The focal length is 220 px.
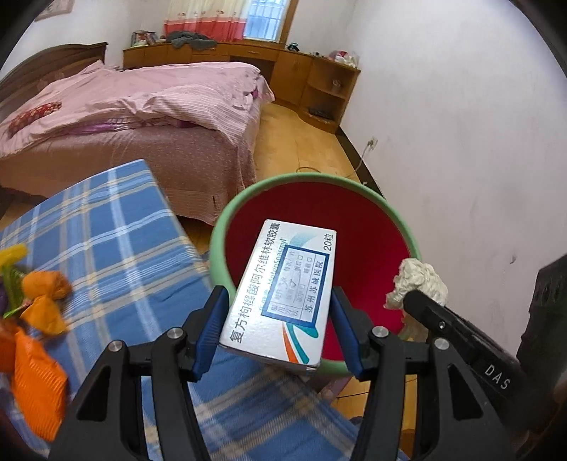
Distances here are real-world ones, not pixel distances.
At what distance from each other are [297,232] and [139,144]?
71.0 cm

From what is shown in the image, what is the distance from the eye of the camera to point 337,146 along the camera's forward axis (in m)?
1.97

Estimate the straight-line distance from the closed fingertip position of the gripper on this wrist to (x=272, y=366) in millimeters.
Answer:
69

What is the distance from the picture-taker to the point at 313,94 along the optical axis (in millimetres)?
2146

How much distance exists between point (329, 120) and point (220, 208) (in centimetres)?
202.9

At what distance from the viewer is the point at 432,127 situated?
2.690ft

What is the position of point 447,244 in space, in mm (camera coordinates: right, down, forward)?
(725, 41, 748)

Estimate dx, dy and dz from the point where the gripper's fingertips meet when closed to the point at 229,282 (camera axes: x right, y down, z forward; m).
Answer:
(-0.039, 0.001, 0.030)

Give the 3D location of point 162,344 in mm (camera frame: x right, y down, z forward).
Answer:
(-45, 42, 66)

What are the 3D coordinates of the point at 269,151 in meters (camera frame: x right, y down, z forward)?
(-0.082, -0.629, 1.560)

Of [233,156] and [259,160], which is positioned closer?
[233,156]

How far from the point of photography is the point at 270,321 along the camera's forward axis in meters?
0.10

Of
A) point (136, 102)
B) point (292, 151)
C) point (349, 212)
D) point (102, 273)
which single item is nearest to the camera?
point (102, 273)

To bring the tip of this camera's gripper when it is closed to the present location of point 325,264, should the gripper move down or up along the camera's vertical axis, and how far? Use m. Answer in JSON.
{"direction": "up", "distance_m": 0.018}

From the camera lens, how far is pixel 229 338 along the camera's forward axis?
9.1cm

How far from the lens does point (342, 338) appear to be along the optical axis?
0.288 ft

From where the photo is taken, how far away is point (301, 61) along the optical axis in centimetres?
201.4

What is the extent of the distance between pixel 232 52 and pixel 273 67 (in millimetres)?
581

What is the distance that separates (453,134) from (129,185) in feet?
3.83

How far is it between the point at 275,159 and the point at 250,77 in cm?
64.8

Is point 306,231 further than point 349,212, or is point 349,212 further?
point 349,212

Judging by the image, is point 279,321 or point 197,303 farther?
point 197,303

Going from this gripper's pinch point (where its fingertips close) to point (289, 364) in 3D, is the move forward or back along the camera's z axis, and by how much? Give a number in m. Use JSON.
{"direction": "back", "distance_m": 0.044}

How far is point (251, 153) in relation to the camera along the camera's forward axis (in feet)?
2.37

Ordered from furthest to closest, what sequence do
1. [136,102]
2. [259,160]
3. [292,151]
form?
[292,151], [259,160], [136,102]

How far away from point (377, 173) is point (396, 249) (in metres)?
1.29

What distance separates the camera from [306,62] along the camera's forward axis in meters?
2.00
